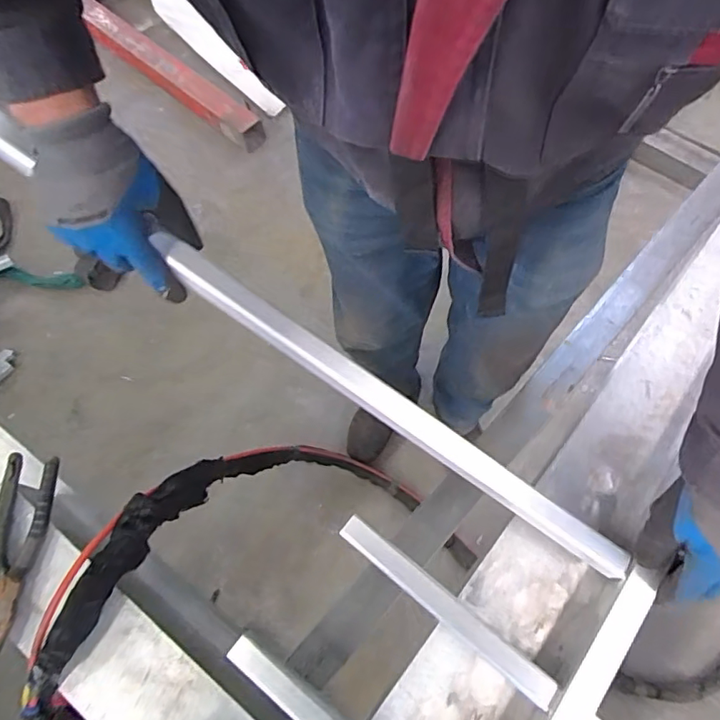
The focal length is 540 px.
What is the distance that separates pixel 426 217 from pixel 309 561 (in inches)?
36.98

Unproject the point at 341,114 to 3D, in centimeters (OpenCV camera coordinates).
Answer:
(-1.0, -13.3, 29.4)

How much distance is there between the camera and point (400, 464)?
4.128 ft

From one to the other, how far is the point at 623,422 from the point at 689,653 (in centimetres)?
83.0

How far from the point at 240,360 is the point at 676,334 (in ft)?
3.221

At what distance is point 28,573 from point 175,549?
2.381 ft

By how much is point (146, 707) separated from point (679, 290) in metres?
0.747

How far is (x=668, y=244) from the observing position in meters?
0.900

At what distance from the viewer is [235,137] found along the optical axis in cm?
166.2

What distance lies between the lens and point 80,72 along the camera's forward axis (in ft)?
1.388

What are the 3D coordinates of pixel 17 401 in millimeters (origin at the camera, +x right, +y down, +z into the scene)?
(-912, 111, 1464)

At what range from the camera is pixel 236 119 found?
1.664 meters

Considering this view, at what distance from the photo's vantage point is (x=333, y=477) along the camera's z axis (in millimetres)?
1259

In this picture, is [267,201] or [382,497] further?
[267,201]

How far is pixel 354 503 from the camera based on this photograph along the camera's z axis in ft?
4.074

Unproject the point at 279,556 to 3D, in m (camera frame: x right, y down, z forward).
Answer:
(-0.183, 0.448, 1.223)

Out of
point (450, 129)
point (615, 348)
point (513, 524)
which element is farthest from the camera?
point (615, 348)

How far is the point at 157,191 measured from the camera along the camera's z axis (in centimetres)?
46.4

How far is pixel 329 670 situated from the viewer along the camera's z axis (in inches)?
26.44

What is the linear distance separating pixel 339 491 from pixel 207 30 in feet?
4.843

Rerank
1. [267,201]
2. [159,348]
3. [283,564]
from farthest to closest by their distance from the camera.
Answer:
[267,201]
[159,348]
[283,564]

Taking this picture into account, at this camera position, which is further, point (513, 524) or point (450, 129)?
point (513, 524)

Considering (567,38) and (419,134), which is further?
(419,134)
